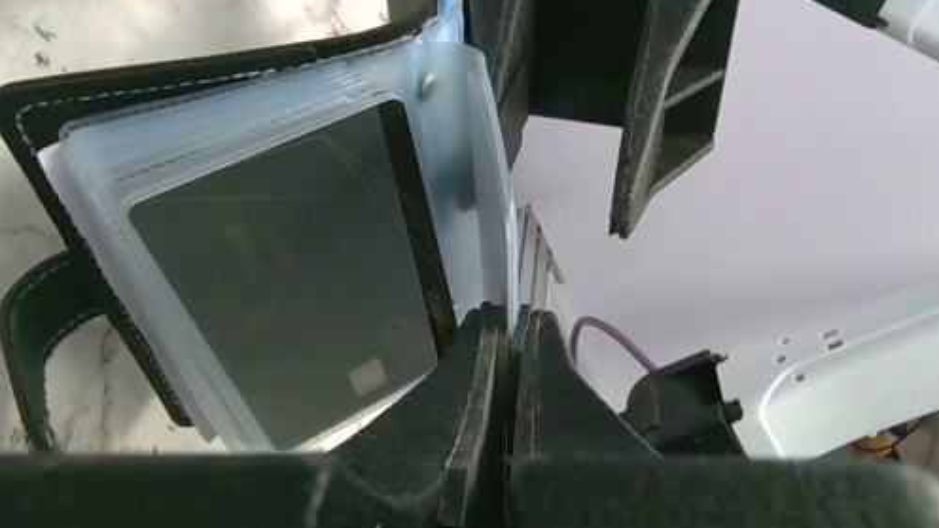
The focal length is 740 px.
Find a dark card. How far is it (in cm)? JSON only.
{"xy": [298, 252], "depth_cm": 15.7}
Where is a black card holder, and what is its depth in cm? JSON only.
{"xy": [65, 290], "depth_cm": 18.6}
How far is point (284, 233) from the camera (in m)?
0.153
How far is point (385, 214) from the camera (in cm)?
16.1
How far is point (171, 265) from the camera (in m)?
0.144
